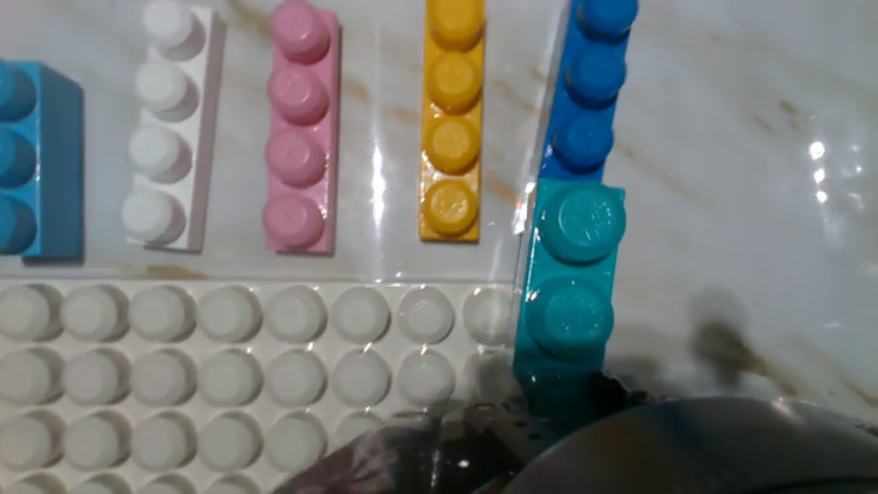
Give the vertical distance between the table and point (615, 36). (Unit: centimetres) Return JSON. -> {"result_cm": 5.0}
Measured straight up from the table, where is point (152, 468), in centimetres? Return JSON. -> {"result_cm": 3.5}
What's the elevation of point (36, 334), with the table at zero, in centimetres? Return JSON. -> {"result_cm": 3.8}
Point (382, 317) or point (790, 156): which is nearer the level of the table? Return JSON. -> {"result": "point (790, 156)"}
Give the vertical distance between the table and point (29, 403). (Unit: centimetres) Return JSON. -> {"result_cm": 3.7}
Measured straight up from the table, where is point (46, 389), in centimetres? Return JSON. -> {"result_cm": 3.7}
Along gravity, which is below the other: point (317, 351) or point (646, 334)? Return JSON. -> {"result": "point (646, 334)"}
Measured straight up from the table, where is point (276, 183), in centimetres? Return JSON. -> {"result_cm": 2.0}
